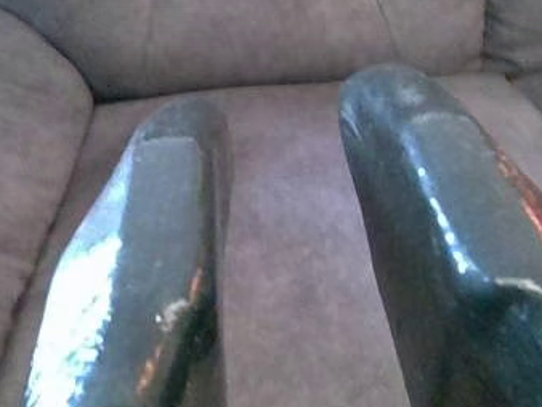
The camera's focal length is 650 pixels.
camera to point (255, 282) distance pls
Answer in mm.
462 mm

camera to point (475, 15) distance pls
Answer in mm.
710 mm

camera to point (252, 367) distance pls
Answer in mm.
419 mm

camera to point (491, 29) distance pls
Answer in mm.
724 mm

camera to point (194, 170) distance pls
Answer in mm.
66 mm

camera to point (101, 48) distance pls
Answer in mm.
651 mm

